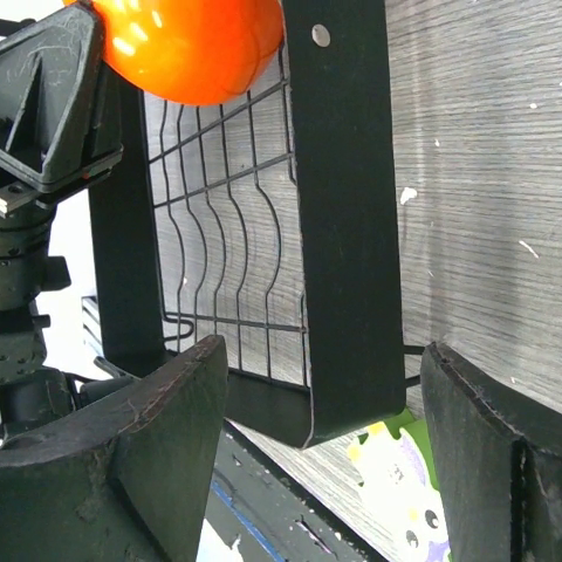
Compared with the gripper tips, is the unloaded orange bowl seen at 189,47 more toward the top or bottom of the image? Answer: Top.
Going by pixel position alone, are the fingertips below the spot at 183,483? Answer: No.
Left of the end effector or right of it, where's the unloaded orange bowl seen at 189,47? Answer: Left.
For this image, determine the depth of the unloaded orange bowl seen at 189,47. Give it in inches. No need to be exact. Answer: Approximately 9 in.
